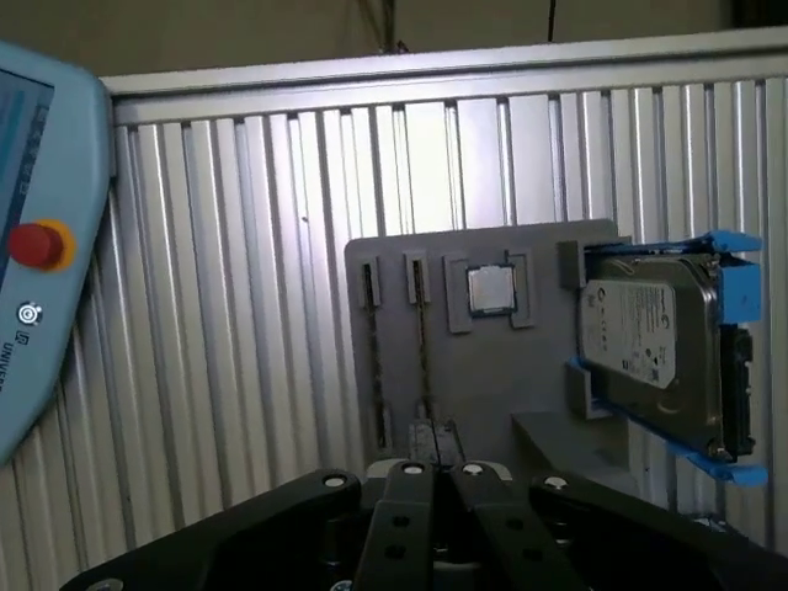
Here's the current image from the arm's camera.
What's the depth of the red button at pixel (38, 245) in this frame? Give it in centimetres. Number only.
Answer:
31.3
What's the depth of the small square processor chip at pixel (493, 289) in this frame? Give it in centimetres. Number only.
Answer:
35.5
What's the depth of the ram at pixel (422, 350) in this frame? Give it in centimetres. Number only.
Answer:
36.4
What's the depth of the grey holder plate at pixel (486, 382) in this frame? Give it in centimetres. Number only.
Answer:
37.1
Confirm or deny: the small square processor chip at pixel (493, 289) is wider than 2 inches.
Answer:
no
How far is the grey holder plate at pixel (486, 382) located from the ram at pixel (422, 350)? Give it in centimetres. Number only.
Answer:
5.6
